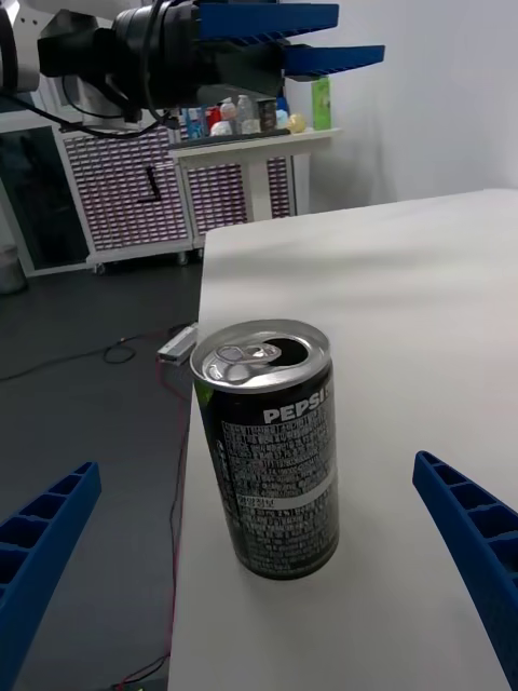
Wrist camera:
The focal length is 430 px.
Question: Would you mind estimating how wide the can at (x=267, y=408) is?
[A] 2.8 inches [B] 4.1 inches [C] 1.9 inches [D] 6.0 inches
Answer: C

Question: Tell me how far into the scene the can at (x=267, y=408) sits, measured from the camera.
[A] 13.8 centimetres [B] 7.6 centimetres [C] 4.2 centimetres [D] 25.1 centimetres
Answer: A

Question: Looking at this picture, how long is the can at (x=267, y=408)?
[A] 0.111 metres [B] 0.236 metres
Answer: A

